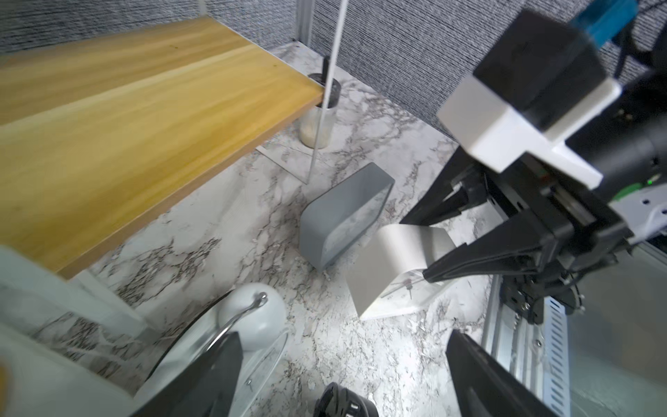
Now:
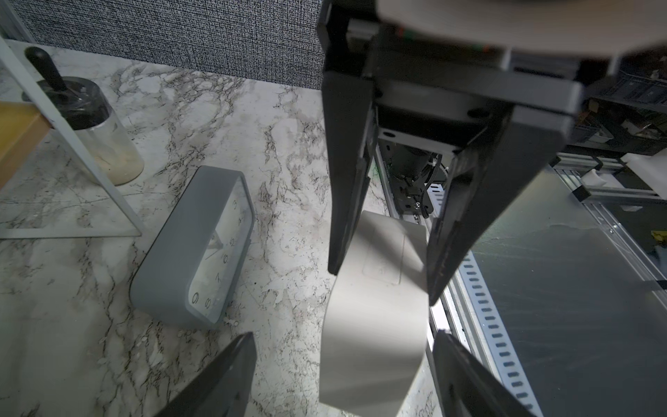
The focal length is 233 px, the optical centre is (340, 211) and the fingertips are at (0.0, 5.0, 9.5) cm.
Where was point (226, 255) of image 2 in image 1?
[348, 230]
